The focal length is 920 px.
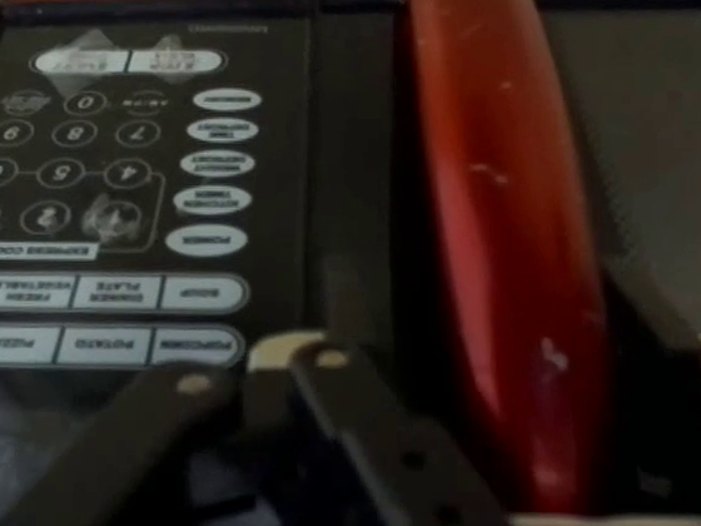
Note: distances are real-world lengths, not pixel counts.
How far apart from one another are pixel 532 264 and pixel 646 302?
0.085 feet

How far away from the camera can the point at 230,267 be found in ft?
0.628

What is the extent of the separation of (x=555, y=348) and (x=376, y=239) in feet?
0.238

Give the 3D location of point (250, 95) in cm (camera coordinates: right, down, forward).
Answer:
(-2.6, -4.3, 23.4)

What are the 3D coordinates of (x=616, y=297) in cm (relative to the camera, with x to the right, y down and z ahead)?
(4.6, 0.6, 16.3)

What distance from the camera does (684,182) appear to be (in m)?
0.218

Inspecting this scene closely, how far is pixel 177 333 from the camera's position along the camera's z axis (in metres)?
0.178

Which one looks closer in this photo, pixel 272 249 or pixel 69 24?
pixel 272 249

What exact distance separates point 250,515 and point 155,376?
0.022 m

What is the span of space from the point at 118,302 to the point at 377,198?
0.062 meters

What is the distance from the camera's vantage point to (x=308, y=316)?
183mm

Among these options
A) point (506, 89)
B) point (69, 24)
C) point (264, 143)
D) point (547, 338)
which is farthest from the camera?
point (69, 24)

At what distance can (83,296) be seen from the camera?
185mm

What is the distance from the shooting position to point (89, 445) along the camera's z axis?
106 mm

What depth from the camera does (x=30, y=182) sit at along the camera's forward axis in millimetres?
210

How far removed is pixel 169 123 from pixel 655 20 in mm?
139

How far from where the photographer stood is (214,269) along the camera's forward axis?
0.191 metres

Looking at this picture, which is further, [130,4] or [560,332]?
[130,4]

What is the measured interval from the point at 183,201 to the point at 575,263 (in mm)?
97

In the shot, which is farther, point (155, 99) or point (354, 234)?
point (155, 99)

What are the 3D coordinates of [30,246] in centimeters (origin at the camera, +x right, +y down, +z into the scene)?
(-6.9, -0.4, 19.5)

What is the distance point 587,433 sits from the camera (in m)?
0.130

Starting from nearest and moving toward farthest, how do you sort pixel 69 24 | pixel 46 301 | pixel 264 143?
pixel 46 301, pixel 264 143, pixel 69 24
